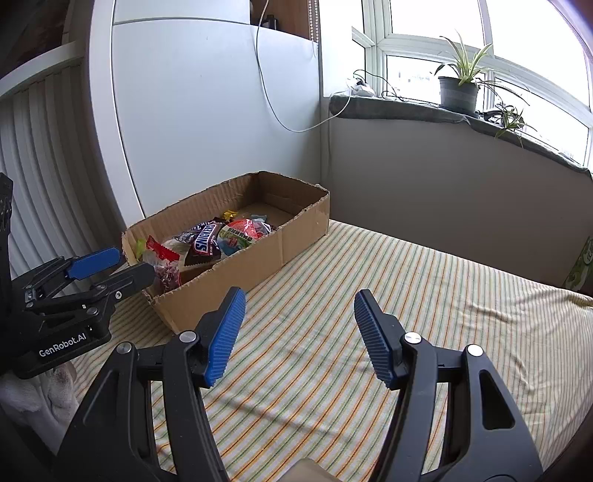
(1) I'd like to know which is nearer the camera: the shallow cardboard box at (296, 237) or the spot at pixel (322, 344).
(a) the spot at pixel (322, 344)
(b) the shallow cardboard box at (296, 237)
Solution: a
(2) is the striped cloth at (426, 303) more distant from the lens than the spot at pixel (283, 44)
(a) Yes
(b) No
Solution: b
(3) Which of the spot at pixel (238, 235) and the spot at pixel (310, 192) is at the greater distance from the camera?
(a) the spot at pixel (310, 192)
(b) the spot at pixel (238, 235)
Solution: a
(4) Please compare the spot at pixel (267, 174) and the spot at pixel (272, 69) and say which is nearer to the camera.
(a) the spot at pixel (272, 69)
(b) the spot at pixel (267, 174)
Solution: b
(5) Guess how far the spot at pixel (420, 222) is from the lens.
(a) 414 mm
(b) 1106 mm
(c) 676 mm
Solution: c
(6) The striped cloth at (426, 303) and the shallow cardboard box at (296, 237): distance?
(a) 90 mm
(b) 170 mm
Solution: b
